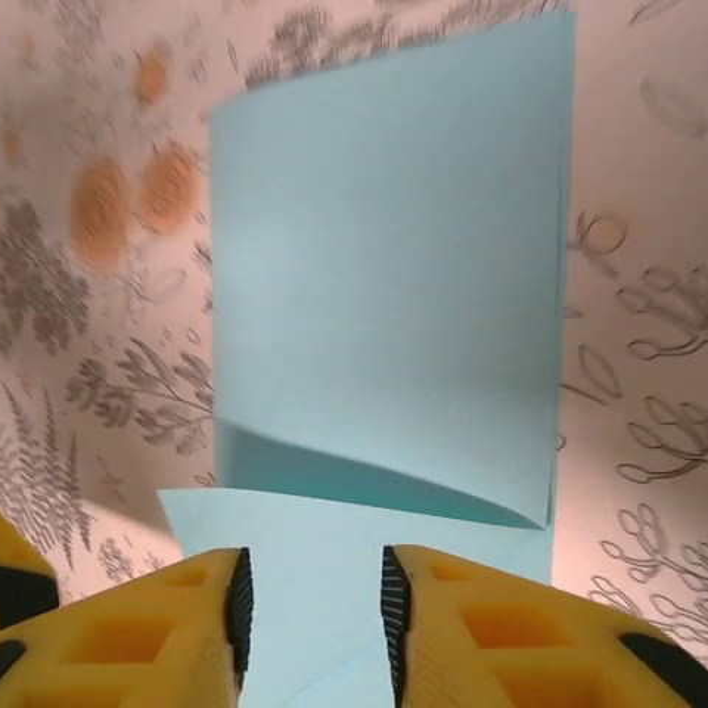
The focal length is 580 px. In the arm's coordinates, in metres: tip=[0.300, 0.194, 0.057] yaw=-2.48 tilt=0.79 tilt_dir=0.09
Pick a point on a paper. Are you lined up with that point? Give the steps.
Paper: pixel (396, 295)
Where the gripper would land if it went straight down: (453, 501)
Error right in the image ~ -0.013 m
Error up in the image ~ 0.047 m
Image right, in the arm's axes = (cos(yaw), sin(yaw)) = (cos(-2.48), sin(-2.48)) = (-0.789, -0.614)
Image up, in the arm's axes = (-sin(yaw), cos(yaw)) = (0.614, -0.789)
Move = error right * image right + error up * image up = -0.013 * (-0.789, -0.614) + 0.047 * (0.614, -0.789) = (0.039, -0.029) m
New position = tip + move = (0.300, 0.194) + (0.039, -0.029) = (0.339, 0.165) m
Distance to move = sqrt(0.039**2 + (-0.029)**2) = 0.049 m
Lined up (within 0.02 m)? 0.049 >= 0.02, so no
